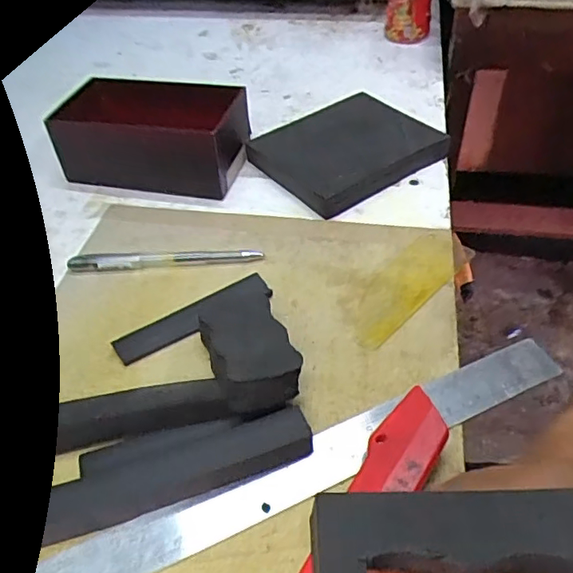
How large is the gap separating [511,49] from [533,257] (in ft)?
3.10

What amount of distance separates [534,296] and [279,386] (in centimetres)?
120.0

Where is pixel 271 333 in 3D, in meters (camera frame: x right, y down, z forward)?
(-0.009, 0.028, 0.321)

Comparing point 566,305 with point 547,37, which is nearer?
point 547,37

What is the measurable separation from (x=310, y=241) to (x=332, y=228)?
0.078ft

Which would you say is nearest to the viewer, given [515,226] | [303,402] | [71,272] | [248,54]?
[303,402]

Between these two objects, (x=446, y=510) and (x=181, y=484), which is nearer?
(x=446, y=510)

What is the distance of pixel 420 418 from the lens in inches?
11.15

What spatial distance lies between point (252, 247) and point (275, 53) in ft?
1.38

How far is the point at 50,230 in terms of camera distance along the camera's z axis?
0.48 m

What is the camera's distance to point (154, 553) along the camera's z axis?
26.3 centimetres

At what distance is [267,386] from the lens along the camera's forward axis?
29.8cm

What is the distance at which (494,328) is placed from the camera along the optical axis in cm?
126.4

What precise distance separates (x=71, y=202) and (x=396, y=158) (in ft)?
0.95

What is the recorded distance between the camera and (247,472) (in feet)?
0.94

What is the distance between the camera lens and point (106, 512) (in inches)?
10.91

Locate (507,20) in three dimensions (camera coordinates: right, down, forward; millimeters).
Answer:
(228, -274, 569)

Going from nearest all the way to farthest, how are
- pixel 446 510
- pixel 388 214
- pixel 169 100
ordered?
1. pixel 446 510
2. pixel 388 214
3. pixel 169 100

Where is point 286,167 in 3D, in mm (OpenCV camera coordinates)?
(0, -104, 484)

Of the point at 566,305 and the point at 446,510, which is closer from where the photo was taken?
the point at 446,510

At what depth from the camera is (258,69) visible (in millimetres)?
693

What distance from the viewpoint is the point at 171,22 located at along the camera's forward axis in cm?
88.6
